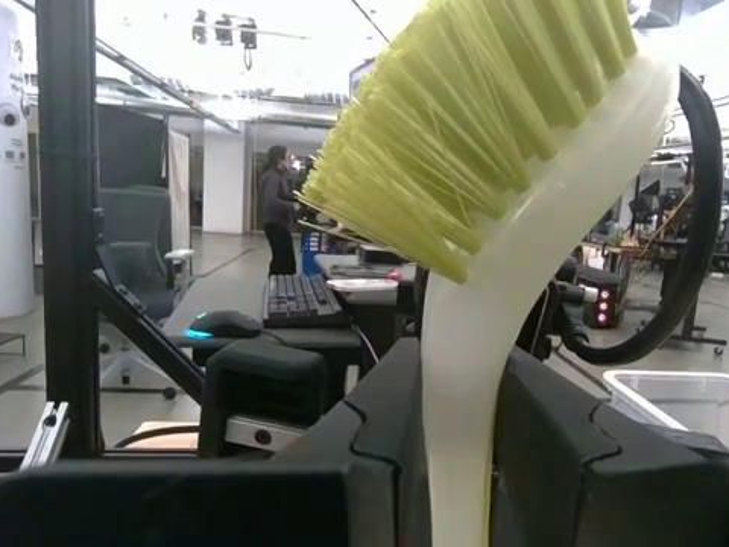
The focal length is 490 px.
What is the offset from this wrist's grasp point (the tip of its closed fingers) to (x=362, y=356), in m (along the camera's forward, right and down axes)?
(0.858, -0.023, 0.142)

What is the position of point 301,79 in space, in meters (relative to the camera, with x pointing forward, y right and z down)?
(4.852, -0.599, -1.883)

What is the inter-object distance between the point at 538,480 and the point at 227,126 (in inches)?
211.13

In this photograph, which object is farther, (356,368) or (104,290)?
(356,368)

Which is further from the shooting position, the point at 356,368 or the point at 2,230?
the point at 2,230

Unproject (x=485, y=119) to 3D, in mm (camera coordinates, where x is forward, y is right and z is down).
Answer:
(86, 22, -28)

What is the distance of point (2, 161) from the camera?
3.657 meters

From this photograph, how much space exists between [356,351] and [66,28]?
67.0 centimetres

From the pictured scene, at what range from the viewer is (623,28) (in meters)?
0.087

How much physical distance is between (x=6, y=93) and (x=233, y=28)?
1.974 meters

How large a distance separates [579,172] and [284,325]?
913 millimetres

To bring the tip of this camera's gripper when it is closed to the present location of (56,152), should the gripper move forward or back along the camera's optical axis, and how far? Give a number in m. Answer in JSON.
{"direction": "forward", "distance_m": 0.366}

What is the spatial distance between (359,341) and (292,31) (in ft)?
14.861

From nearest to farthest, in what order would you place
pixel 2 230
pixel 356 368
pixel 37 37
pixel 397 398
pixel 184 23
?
1. pixel 397 398
2. pixel 37 37
3. pixel 356 368
4. pixel 2 230
5. pixel 184 23

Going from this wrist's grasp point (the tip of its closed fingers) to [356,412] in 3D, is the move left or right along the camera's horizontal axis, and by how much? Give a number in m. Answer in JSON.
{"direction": "left", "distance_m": 0.022}

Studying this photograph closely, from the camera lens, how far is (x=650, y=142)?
0.279 ft

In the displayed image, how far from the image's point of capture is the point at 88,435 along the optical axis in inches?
21.10

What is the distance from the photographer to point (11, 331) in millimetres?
3694

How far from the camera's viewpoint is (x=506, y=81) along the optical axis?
85 mm

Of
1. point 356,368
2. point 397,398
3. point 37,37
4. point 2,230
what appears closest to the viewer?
point 397,398

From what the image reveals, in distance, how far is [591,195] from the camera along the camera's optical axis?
8.7cm

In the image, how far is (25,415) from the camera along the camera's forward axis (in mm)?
2579

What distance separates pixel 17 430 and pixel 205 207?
127.28 inches

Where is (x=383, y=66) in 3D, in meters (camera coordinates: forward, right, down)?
(0.087, 0.004, -0.037)

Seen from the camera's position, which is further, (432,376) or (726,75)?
(726,75)

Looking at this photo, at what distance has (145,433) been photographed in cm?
66.0

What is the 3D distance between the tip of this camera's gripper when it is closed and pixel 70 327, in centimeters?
50.5
